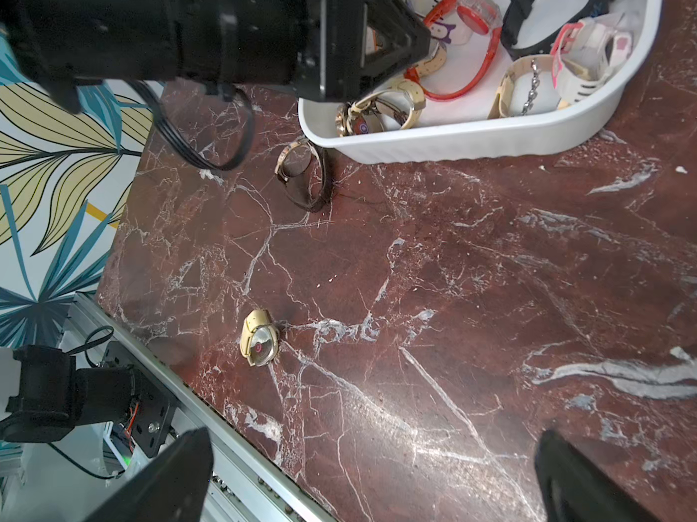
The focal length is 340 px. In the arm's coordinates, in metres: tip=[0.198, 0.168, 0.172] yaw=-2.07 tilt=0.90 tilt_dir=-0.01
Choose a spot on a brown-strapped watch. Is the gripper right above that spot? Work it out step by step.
Brown-strapped watch: pixel (305, 170)
Going straight down, the gripper lands at: (489, 400)
Error right in the image ≈ -0.173 m
Error up in the image ≈ 0.214 m
Image right, in the arm's axes = (cos(yaw), sin(yaw)) = (cos(-2.07), sin(-2.07)) = (-0.479, -0.878)
Image up, in the arm's axes = (-sin(yaw), cos(yaw)) = (0.878, -0.479)
Move = error right × image right + error up × image up = -0.173 × (-0.479, -0.878) + 0.214 × (0.878, -0.479) = (0.271, 0.049) m
Goal = tip + move = (0.198, 0.168) + (0.271, 0.049) = (0.469, 0.217) m
Distance to move = √(0.271² + 0.049²) = 0.275 m
Lined up (within 0.02 m)? 0.275 ≥ 0.02, so no
